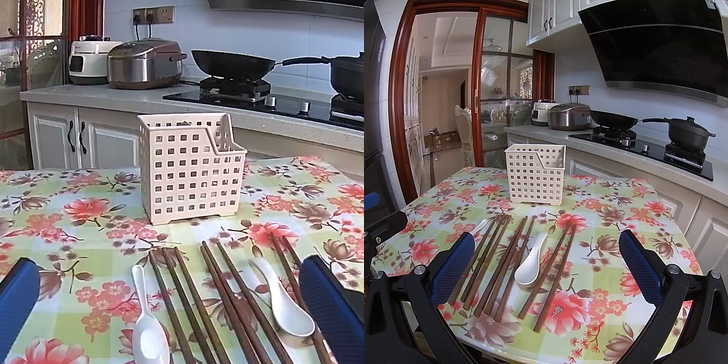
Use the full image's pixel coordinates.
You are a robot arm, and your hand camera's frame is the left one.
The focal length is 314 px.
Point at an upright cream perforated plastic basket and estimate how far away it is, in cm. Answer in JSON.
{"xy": [192, 169], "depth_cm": 44.2}
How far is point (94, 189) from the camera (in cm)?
57.1
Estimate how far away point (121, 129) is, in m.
1.092
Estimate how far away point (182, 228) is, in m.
0.456
